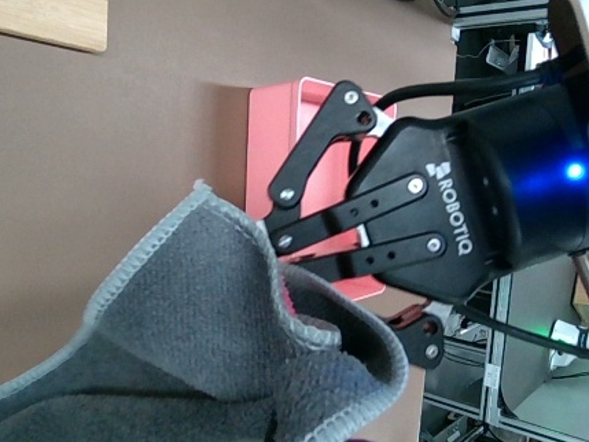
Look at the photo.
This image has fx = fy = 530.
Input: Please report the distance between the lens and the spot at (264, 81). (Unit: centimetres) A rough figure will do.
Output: About 76 centimetres.
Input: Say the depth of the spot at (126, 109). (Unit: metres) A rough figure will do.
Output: About 0.61 metres.
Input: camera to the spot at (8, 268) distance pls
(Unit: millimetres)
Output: About 543 millimetres.
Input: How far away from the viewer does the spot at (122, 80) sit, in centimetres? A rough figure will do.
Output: About 61 centimetres.
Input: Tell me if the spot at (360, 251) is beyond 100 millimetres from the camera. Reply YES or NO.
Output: YES.
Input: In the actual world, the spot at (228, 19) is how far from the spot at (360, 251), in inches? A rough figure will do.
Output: About 22 inches.
